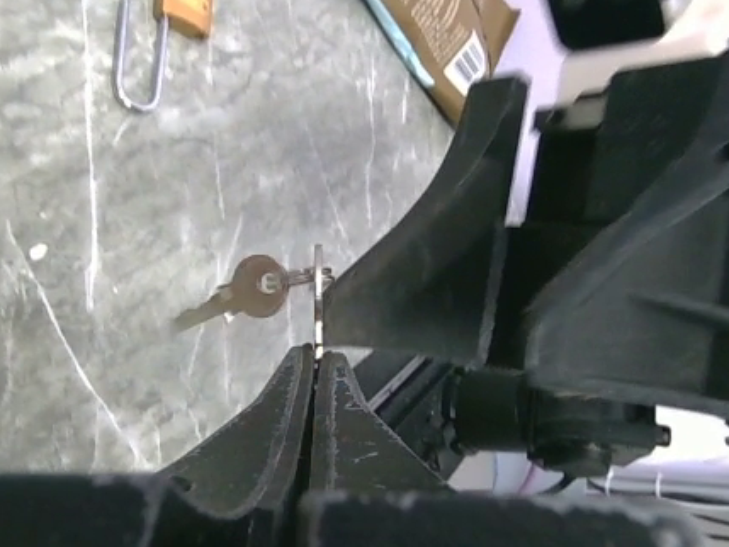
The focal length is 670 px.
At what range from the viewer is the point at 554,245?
0.212 meters

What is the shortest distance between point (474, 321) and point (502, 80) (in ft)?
0.278

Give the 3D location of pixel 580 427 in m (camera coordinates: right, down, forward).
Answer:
(0.138, 0.098, 0.425)

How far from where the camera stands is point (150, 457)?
296 mm

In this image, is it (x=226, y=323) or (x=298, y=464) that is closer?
(x=298, y=464)

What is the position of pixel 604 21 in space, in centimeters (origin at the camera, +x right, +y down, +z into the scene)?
(8.0, -8.5, 22.6)

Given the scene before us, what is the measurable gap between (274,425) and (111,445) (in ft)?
0.701

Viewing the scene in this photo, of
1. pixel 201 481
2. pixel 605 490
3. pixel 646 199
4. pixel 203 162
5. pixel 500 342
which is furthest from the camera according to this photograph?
pixel 605 490

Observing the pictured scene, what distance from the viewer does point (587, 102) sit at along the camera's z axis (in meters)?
0.227

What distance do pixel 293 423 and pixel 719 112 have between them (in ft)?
0.447

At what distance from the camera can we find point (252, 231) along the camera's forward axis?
14.47 inches

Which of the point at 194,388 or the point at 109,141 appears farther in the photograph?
the point at 194,388

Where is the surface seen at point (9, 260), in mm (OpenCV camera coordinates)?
(-138, -5, 254)

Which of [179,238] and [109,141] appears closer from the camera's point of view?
[109,141]

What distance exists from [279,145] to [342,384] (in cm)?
29.8

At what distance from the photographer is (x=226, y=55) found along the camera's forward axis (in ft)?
1.206

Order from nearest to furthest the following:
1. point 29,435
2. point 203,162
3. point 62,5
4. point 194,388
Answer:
point 29,435 → point 62,5 → point 194,388 → point 203,162

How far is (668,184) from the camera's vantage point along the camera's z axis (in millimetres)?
154

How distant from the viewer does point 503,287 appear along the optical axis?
0.221 m

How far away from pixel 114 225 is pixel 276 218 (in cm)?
10.9

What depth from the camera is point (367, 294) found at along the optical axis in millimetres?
180

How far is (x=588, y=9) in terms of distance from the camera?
226 millimetres

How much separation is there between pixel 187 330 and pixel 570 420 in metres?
0.253
